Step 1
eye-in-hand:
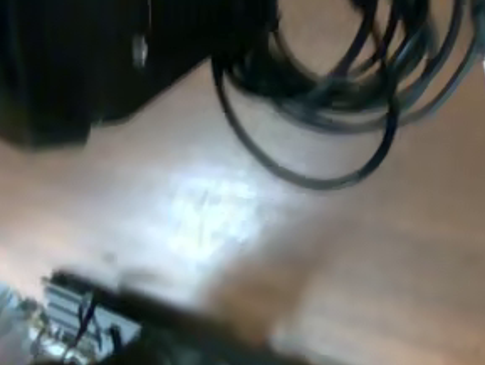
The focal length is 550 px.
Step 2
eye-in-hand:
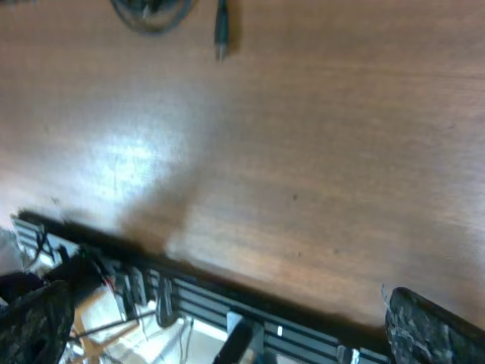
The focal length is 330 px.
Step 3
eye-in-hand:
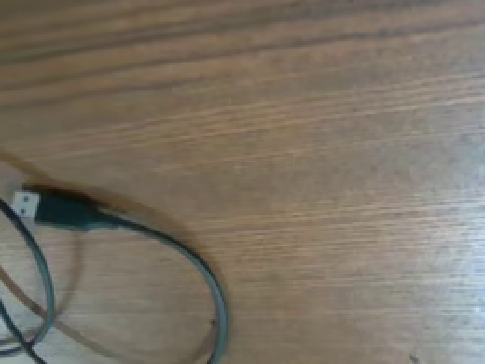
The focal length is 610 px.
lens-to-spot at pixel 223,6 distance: 9.1 inches.
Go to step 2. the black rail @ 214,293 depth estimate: 15.4 inches.
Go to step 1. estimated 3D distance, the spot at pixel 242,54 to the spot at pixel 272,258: 10.2 inches.
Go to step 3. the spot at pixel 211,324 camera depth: 11.5 inches.
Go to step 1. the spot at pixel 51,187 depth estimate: 24.7 inches.
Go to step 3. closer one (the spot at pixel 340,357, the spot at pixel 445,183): The spot at pixel 445,183.
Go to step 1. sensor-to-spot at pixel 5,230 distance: 28.8 inches.
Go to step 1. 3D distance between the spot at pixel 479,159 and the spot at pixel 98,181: 15.0 inches.
